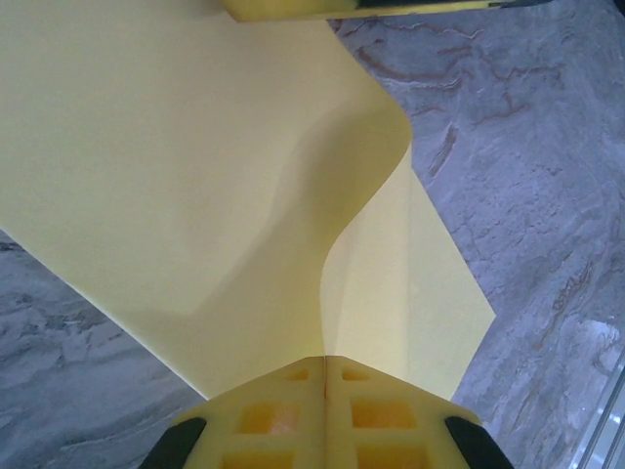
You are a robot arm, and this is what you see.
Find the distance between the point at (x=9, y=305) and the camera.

2.9 in

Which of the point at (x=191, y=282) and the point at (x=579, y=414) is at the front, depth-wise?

the point at (x=191, y=282)

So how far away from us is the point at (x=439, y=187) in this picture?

5.7 in

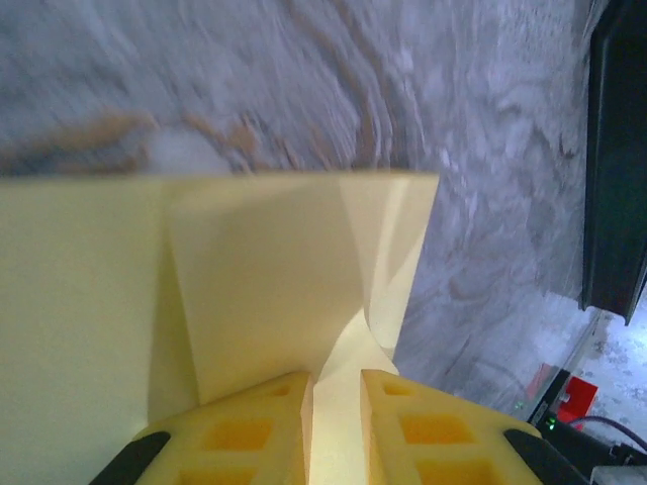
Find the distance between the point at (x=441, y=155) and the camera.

4.3 in

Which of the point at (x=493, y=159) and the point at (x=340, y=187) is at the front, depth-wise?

the point at (x=340, y=187)

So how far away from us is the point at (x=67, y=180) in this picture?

1.9 in

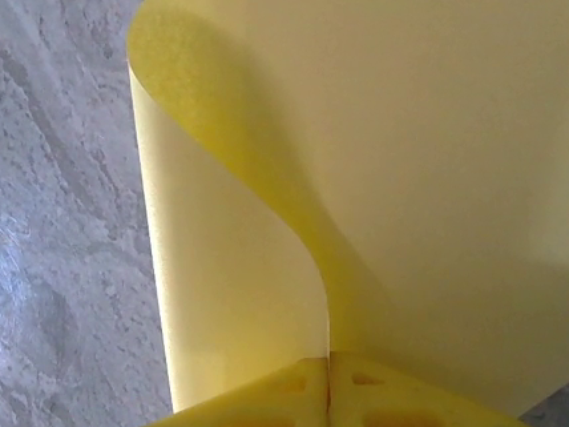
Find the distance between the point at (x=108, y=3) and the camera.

4.2 in

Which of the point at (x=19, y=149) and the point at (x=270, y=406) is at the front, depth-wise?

the point at (x=270, y=406)

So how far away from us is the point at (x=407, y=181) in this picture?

3.2 in

